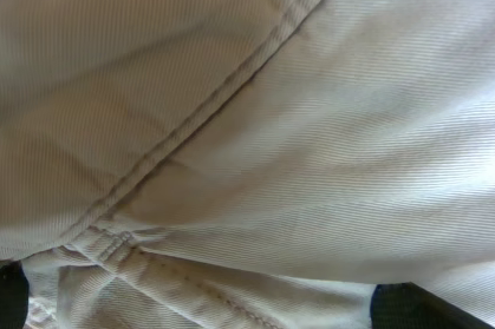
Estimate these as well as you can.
Question: How far should the hand move laterally to line up with the cloth @ column 241, row 126? Answer in centimeters.
Answer: Right 0.8cm

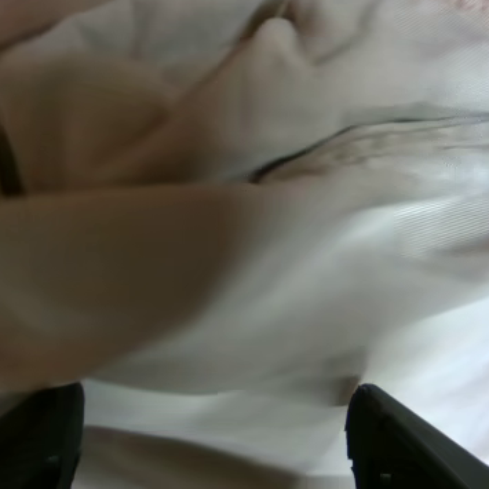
Question: How far should the hand move laterally to line up with the cloth @ column 424, row 247? Answer in centimeters.
Answer: Right 6.1cm

